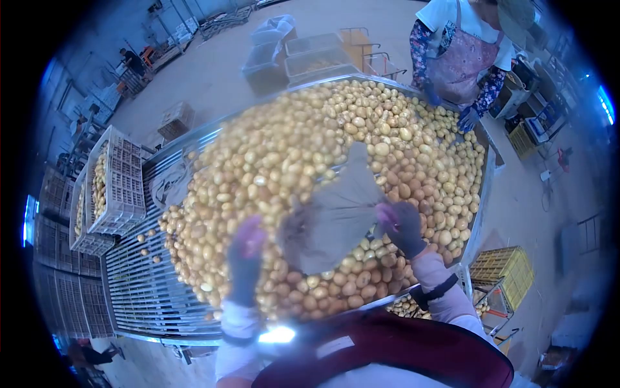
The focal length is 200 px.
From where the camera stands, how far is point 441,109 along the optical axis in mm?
758

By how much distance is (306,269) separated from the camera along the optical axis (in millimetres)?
548

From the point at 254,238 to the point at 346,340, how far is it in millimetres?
242

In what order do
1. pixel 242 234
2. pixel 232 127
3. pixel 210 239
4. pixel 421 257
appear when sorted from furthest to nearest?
pixel 232 127 > pixel 210 239 > pixel 421 257 > pixel 242 234

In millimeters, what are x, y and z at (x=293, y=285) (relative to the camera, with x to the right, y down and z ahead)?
(-80, 252, 533)

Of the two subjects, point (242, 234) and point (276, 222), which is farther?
point (276, 222)

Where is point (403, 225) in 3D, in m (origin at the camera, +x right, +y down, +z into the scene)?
(0.178, 0.057, 0.401)

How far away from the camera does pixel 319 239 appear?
587mm

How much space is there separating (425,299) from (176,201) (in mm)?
970

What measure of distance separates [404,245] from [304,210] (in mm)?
334

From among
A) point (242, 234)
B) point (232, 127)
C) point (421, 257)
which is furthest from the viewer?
point (232, 127)

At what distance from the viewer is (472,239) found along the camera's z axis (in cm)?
52.4

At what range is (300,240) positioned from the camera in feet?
1.881

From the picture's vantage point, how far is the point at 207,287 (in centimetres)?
57.1

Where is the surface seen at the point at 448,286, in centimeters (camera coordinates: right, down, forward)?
(27.5, 19.0, 33.4)

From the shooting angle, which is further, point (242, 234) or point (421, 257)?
point (421, 257)

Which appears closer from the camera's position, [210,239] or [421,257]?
[421,257]

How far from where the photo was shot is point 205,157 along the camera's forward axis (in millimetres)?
719

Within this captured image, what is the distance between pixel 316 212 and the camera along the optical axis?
62.9 centimetres

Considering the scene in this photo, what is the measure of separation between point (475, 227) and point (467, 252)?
98 millimetres

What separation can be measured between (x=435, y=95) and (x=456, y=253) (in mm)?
721

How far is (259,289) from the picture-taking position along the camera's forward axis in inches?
21.37

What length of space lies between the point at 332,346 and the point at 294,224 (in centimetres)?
38.5
